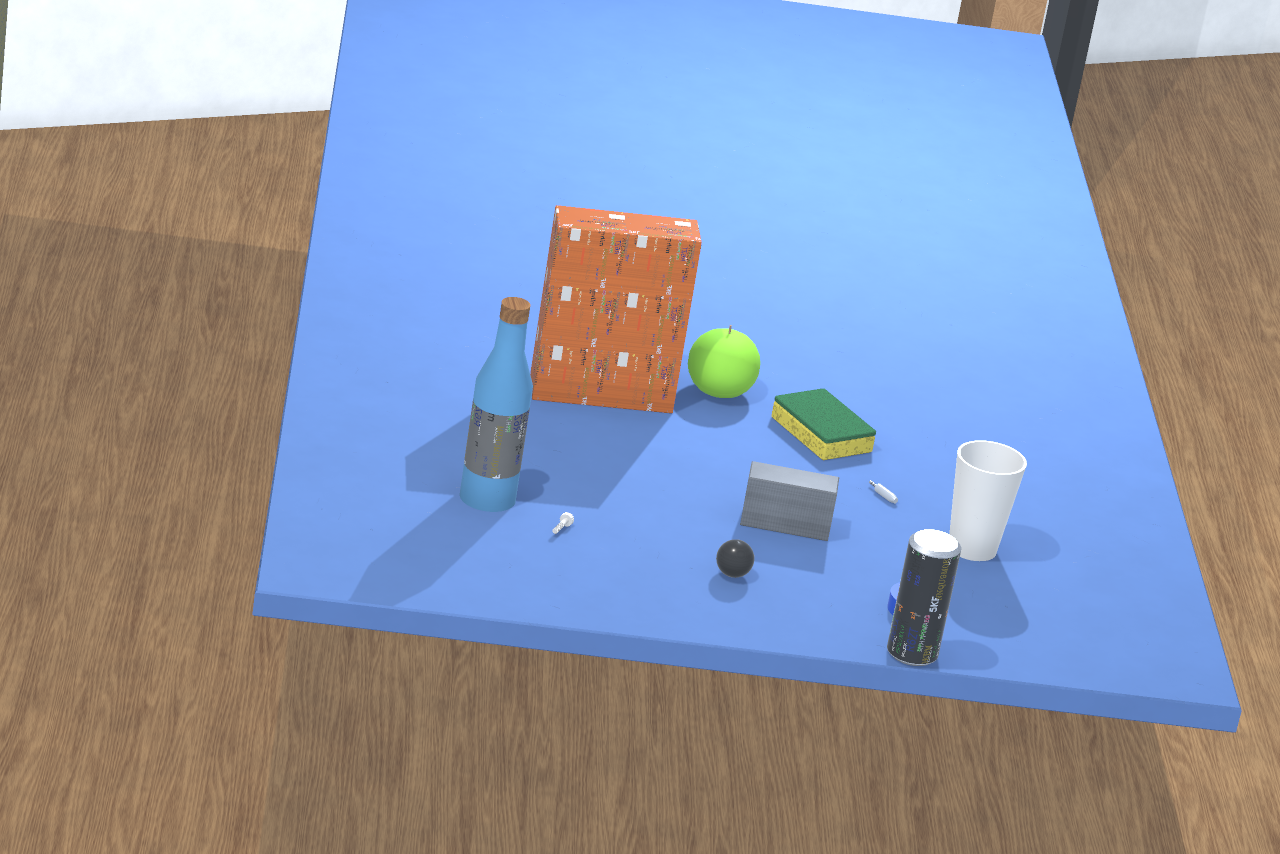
* **the surface at (x=130, y=502) camera distance:** 517 centimeters
* **the plug near (x=884, y=492) depth (from camera):** 407 centimeters
* **measured depth of the box near (x=615, y=309):** 411 centimeters
* **camera-to-bottle near (x=499, y=416) distance:** 386 centimeters
